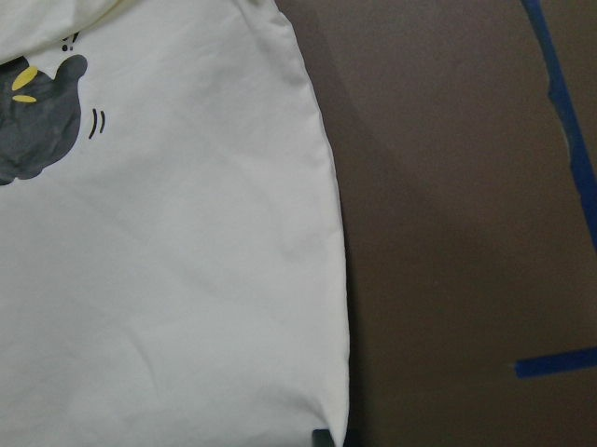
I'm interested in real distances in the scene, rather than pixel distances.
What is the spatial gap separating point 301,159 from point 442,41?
103mm

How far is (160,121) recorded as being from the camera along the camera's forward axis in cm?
28.7

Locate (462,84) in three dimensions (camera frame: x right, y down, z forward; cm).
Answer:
(9.0, -7.7, 24.0)

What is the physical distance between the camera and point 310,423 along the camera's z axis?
0.760ft

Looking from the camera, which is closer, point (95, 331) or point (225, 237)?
point (225, 237)

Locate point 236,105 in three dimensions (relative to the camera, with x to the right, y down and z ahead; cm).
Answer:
(-4.0, -7.4, 27.4)

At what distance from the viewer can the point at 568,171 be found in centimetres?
22.5

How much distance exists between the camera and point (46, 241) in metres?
0.312

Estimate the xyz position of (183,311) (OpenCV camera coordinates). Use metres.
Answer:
(-0.076, 0.058, 0.281)

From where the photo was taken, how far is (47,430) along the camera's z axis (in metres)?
0.295

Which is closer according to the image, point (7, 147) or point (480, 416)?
point (480, 416)

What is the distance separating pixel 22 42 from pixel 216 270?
22.9 cm

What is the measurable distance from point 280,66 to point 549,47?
150mm

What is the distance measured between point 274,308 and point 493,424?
0.135 metres

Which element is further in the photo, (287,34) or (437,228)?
(287,34)

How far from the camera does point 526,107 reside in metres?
0.231

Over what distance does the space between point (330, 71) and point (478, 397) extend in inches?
8.04

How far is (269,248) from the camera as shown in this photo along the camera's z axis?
0.875 ft

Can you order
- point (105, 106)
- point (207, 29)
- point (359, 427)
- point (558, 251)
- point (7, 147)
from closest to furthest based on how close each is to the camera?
point (558, 251) < point (359, 427) < point (207, 29) < point (105, 106) < point (7, 147)

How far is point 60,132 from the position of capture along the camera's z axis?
0.310 m

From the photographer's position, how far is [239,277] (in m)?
0.271

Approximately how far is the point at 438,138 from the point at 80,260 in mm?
252

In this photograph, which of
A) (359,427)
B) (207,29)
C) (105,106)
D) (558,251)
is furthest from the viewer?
(105,106)
